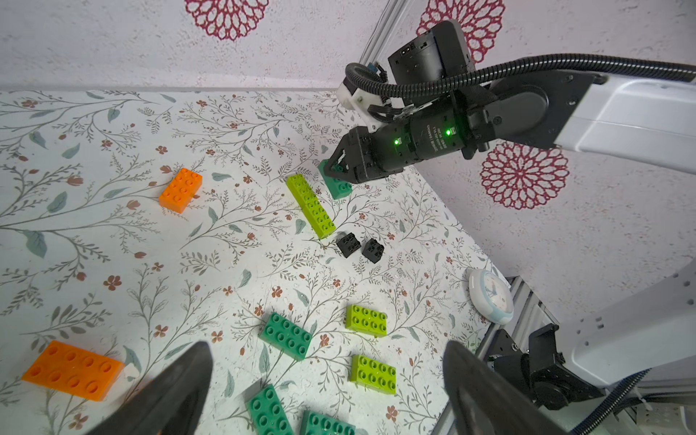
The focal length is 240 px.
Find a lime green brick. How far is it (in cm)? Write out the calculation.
Pixel: (365, 320)
Edge pixels: (346, 315), (386, 327)
Apparent span = sqrt((386 - 346)**2 + (327 - 315)**2) = 42 px
Real span ~ 6.8 cm
Distance from the camera = focal length * real span / apparent span = 240 * 6.8 / 42 = 38.9 cm
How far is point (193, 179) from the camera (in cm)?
38.3
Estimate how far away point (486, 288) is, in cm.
52.1
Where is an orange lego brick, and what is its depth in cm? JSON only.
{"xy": [71, 370], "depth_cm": 22.7}
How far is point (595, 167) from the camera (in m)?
0.497
